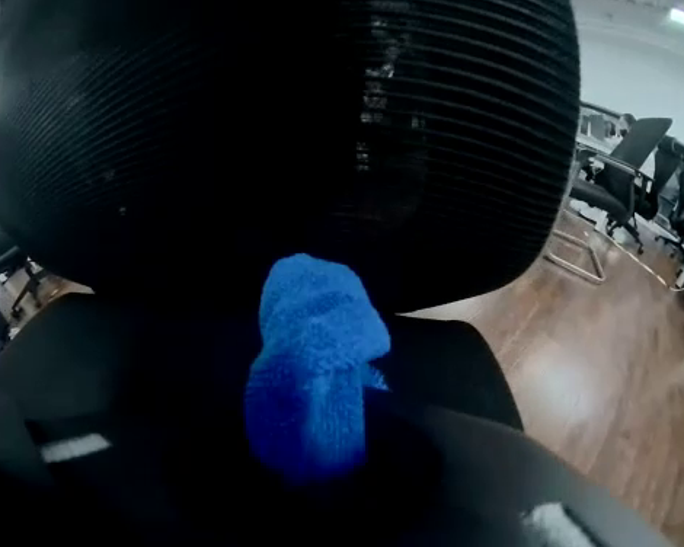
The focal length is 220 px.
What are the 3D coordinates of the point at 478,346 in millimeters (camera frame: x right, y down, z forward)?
(89, 47, 131)

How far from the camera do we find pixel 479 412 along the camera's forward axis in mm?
113

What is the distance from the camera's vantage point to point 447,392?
0.363ft

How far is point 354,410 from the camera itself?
0.070 metres

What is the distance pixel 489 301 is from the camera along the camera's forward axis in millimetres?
879

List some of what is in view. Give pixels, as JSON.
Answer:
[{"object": "blue cloth", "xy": [315, 371]}, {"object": "mesh backrest", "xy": [280, 95]}, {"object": "seat", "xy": [120, 357]}]

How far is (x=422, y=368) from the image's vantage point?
0.399 feet

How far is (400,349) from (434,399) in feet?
0.113

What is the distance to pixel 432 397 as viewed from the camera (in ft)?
0.356

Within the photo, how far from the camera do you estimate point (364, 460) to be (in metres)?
0.066

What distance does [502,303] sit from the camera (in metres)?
0.866

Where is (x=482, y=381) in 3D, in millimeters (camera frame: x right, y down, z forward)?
(85, 63, 114)
